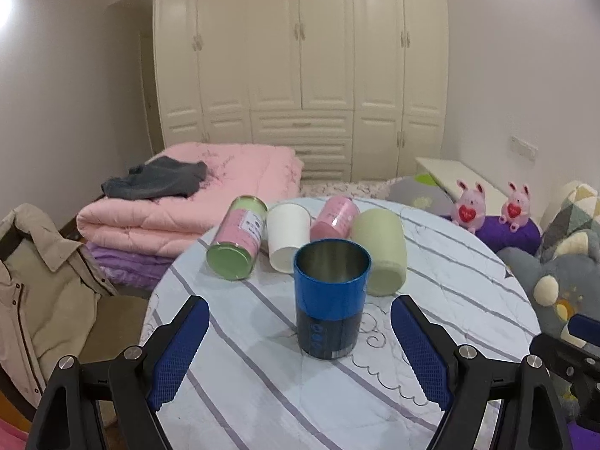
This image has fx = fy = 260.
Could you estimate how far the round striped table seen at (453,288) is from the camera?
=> about 31.4 cm
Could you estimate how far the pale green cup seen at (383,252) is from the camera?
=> about 30.2 cm
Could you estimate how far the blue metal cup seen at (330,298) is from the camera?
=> about 19.8 cm
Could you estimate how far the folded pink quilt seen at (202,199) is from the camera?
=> about 94.2 cm
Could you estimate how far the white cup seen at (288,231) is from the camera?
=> about 35.2 cm
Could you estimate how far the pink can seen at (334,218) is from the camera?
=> about 37.9 cm
